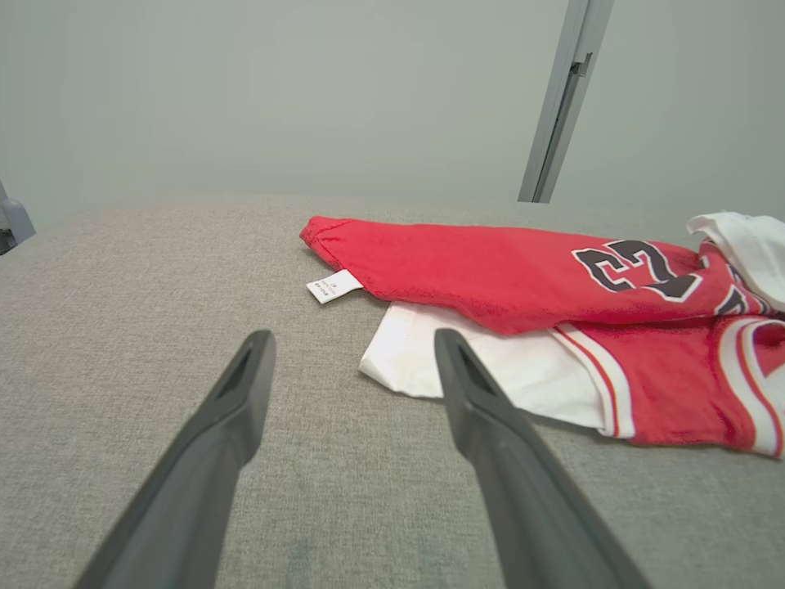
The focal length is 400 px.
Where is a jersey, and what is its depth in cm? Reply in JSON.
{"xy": [522, 279], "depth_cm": 24.4}
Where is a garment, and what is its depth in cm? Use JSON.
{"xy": [711, 379], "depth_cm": 20.8}
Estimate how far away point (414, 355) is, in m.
0.223
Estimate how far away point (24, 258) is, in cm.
33.5
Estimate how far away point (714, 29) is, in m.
0.582
